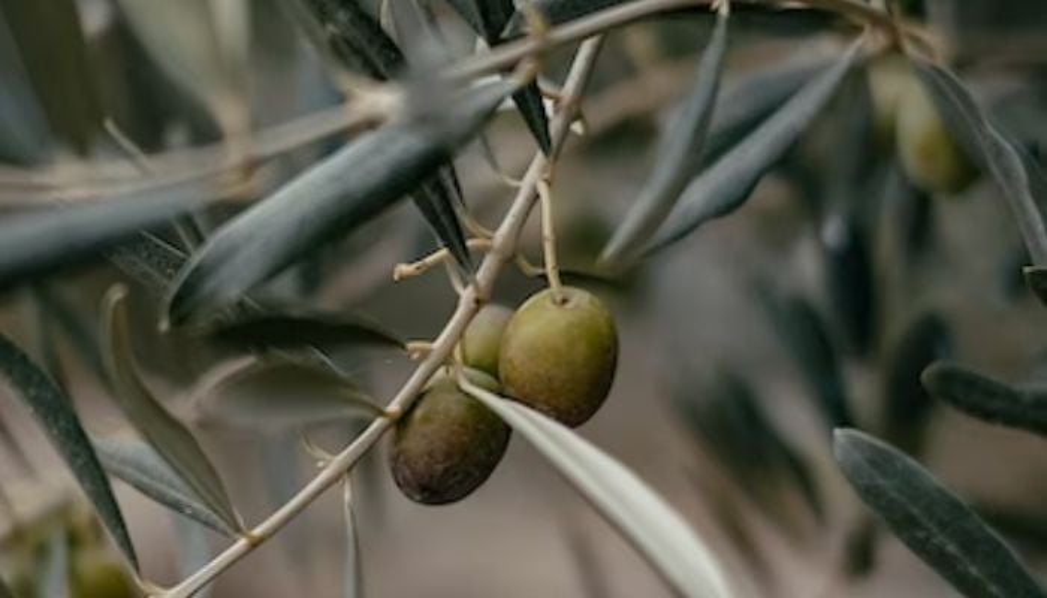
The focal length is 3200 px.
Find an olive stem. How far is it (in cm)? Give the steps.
Position in the image: (549, 242)
Endpoints: (542, 178), (557, 304)
Size in the image = sqrt((557 - 542)^2 + (304 - 178)^2) = 127 px
Actual size ≈ 1.8 cm
Distance from the camera = focal length * actual size / size in the image = 3200 * 1.8 / 127 = 45.4 cm
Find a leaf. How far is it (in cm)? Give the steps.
Position in the image: (326, 204)
Endpoints: (168, 305), (515, 84)
Size in the image = sqrt((515 - 168)^2 + (305 - 84)^2) = 411 px
Actual size ≈ 5.2 cm
Distance from the camera = focal length * actual size / size in the image = 3200 * 5.2 / 411 = 40.5 cm
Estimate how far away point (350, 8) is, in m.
0.430
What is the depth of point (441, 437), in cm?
43.8
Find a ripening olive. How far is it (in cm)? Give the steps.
Position in the image: (560, 355)
Endpoints: (557, 419), (564, 287)
Size in the image = sqrt((564 - 557)^2 + (419 - 287)^2) = 132 px
Actual size ≈ 1.8 cm
Distance from the camera = focal length * actual size / size in the image = 3200 * 1.8 / 132 = 43.6 cm
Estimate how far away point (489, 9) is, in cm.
44.2
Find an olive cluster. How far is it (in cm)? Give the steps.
Position in the image: (509, 365)
Endpoints: (398, 482), (602, 305)
Size in the image = sqrt((602 - 398)^2 + (482 - 305)^2) = 270 px
Actual size ≈ 3.7 cm
Distance from the camera = focal length * actual size / size in the image = 3200 * 3.7 / 270 = 43.9 cm
